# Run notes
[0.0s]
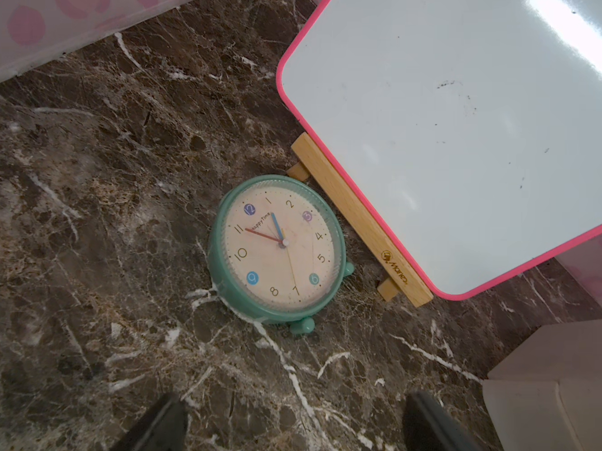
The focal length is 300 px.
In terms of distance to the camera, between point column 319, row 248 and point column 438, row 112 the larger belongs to point column 319, row 248.
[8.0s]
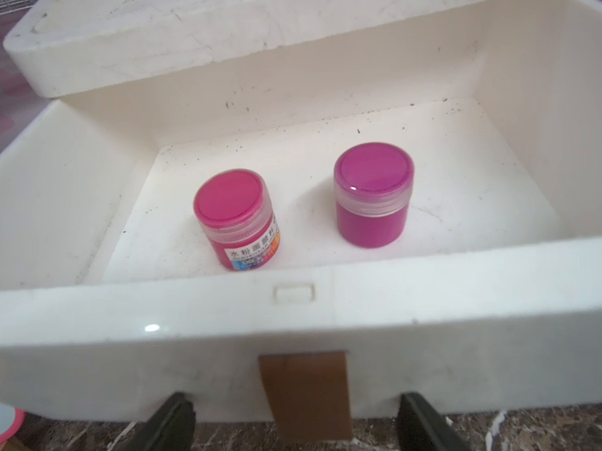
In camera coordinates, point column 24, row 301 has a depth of 7.4cm.
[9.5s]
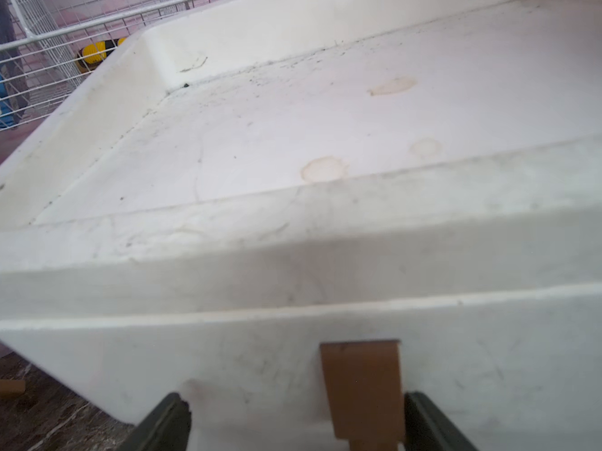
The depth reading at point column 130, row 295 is 7.9cm.
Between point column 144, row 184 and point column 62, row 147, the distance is 4.6cm.
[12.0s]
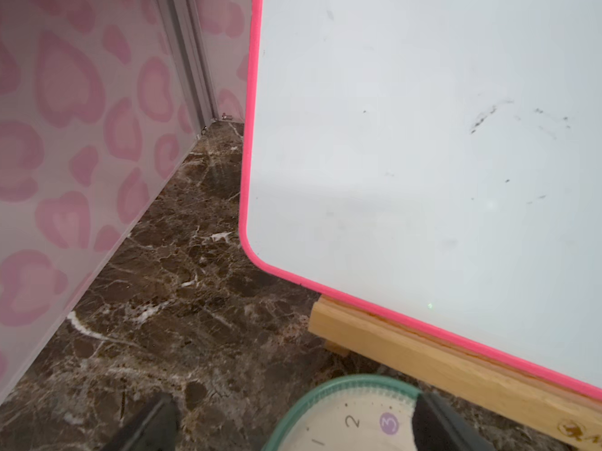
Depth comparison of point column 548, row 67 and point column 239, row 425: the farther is point column 239, row 425.
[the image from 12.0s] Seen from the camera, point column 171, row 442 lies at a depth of 8.6cm.
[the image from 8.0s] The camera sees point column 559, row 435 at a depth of 21.0cm.
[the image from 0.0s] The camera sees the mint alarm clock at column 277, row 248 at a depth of 26.4cm.
